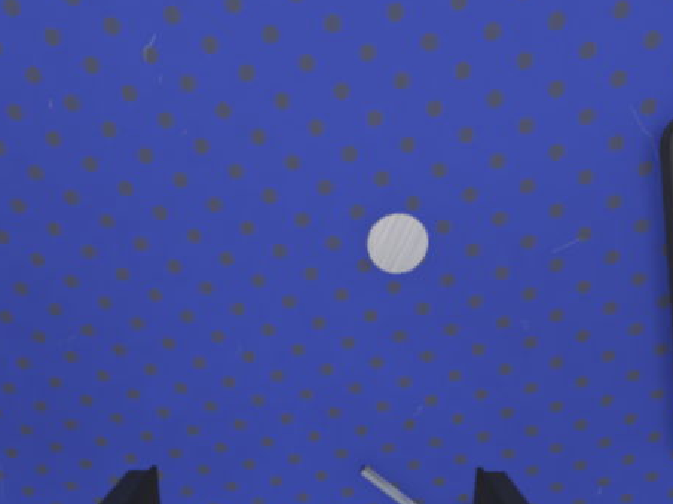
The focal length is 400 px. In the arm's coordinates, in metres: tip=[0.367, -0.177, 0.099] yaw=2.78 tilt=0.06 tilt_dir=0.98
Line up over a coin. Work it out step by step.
Coin: pixel (397, 243)
Where the gripper would land: (326, 320)
Offset right in the picture ≈ 0.029 m
Offset up in the picture ≈ 0.034 m
Picture right, in the arm's axes = (cos(yaw), sin(yaw)) = (cos(2.78), sin(2.78)) = (-0.935, 0.354)
Picture up, in the arm's axes = (-sin(yaw), cos(yaw)) = (-0.354, -0.935)
Move = offset right × picture right + offset up × picture up = 0.029 × (-0.935, 0.354) + 0.034 × (-0.354, -0.935) = (-0.039, -0.022) m
New position = tip + move = (0.367, -0.177) + (-0.039, -0.022) = (0.328, -0.199) m
Distance to move = √((-0.039)² + (-0.022)²) = 0.045 m
Lined up before the move (within 0.02 m)? 0.045 ≥ 0.02, so no
